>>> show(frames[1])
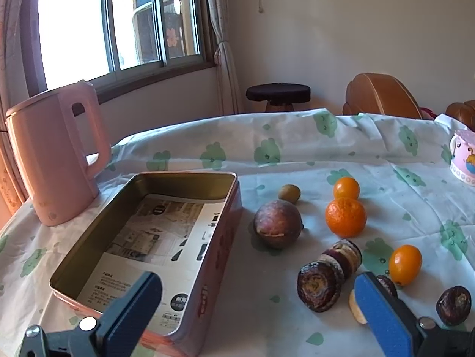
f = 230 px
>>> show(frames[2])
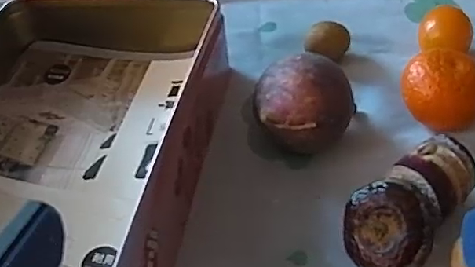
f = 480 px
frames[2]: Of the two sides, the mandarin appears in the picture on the right.
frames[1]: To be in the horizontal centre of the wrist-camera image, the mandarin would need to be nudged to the left.
